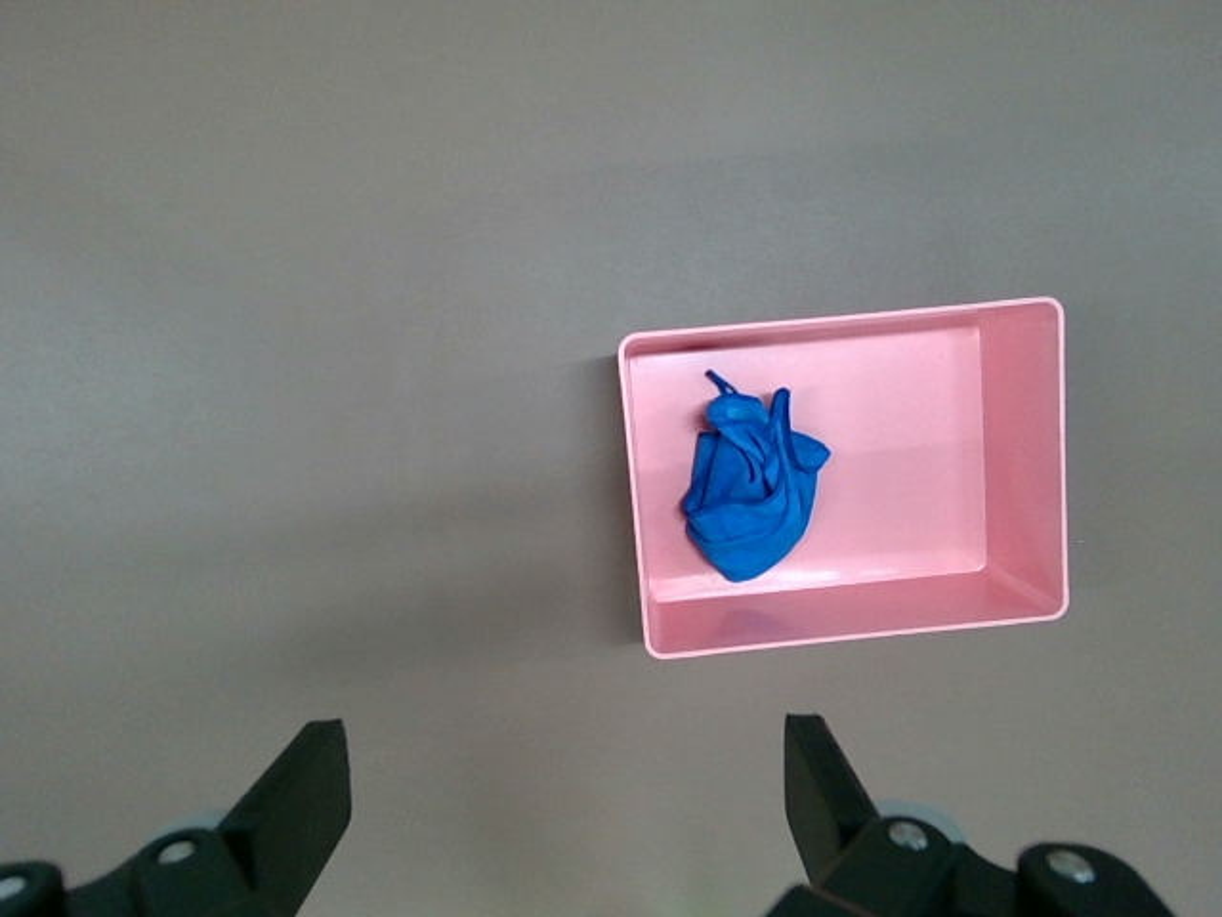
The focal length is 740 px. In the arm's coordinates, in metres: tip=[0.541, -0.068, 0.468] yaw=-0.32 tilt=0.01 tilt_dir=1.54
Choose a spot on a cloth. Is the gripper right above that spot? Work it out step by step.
Cloth: at (749, 501)
Where the gripper would land: (599, 473)
Gap right in the picture ≈ 0.121 m
Gap up in the picture ≈ -0.020 m
Picture right, in the arm's axes = (cos(yaw), sin(yaw)) = (cos(-0.32), sin(-0.32)) = (0.949, -0.315)
Picture up, in the arm's axes = (-sin(yaw), cos(yaw)) = (0.315, 0.949)
Move = gap right * picture right + gap up * picture up = 0.121 * (0.949, -0.315) + (-0.020) * (0.315, 0.949) = (0.109, -0.057) m
Goal = tip + move = (0.541, -0.068) + (0.109, -0.057) = (0.650, -0.125) m
Length of the move = sqrt(0.109^2 + (-0.057)^2) = 0.123 m
Lined up (within 0.02 m)? 0.123 >= 0.02, so no
